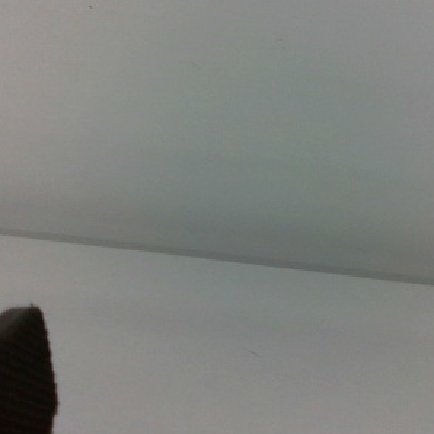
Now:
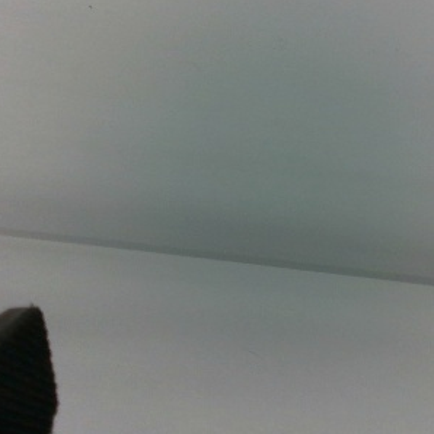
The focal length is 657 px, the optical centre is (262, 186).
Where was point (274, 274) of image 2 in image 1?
[274, 274]
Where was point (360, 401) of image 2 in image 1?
[360, 400]
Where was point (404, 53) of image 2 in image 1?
[404, 52]
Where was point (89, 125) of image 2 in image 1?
[88, 125]
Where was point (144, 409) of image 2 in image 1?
[144, 409]
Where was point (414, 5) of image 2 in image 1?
[414, 4]
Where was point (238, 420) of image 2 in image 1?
[238, 419]
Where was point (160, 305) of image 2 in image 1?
[160, 304]
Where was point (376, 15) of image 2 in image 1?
[376, 14]
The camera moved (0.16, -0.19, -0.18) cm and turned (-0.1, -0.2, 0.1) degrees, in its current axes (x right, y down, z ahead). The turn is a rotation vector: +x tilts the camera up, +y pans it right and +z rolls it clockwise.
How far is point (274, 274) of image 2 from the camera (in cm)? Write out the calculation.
Same point in image 1: (274, 274)
Lens distortion: small
Corrected for the turn = (274, 274) rotated by (0.1, 0.2, -0.1) degrees = (276, 273)
Disparity in x = 276 - 274 = 2 px, too small to triangulate
Estimated depth: about 61.2 cm
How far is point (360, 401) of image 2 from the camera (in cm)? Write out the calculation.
Same point in image 1: (360, 400)
Lens distortion: small
Corrected for the turn = (360, 400) rotated by (0.1, 0.2, -0.1) degrees = (363, 399)
Disparity in x = 363 - 360 = 3 px, too small to triangulate
Estimated depth: about 44.8 cm
